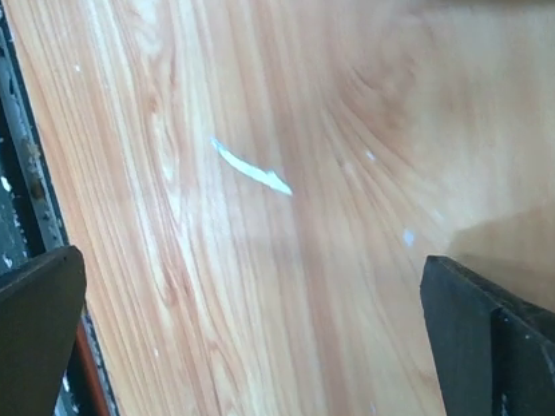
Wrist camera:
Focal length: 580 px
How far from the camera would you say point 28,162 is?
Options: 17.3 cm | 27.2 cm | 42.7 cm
27.2 cm
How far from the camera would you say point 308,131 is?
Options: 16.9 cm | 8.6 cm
16.9 cm
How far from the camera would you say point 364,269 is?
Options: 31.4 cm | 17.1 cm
17.1 cm
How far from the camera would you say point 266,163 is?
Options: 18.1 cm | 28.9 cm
18.1 cm
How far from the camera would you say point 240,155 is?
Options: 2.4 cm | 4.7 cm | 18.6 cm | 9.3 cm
18.6 cm
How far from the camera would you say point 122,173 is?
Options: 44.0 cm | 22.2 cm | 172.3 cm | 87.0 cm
22.2 cm
